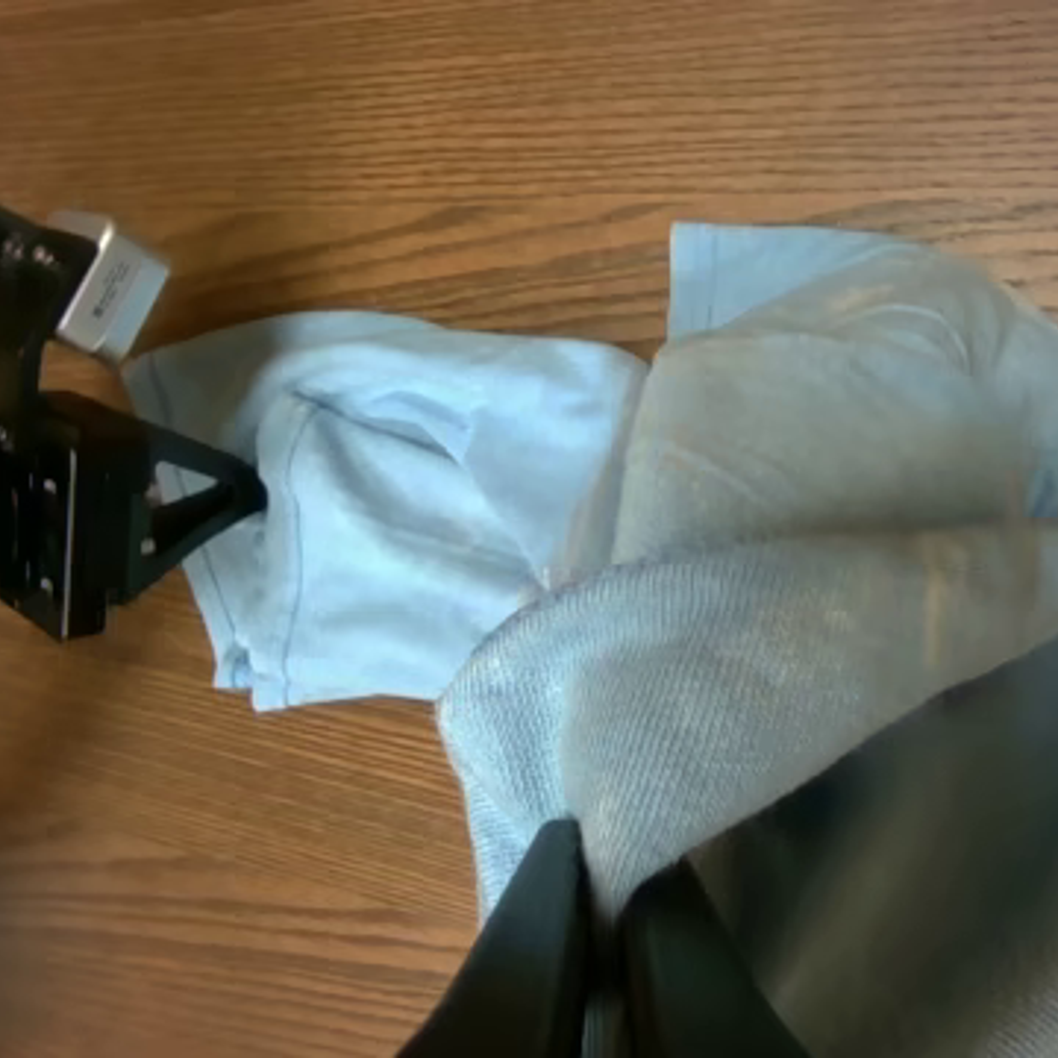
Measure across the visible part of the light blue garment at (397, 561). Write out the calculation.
Actual size ≈ 14.8 cm
Opposite edges: (379, 317), (407, 695)
Size in the image = sqrt((407 - 379)^2 + (695 - 317)^2) = 379 px
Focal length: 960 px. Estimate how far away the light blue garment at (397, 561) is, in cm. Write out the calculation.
Depth = focal length * actual size / size in the image = 960 * 14.8 / 379 = 37.5 cm
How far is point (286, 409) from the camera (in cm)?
38.1
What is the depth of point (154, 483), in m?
0.375
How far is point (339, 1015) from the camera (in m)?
0.406
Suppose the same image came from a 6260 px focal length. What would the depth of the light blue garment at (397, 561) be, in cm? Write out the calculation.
Depth = focal length * actual size / size in the image = 6260 * 14.8 / 379 = 244.5 cm
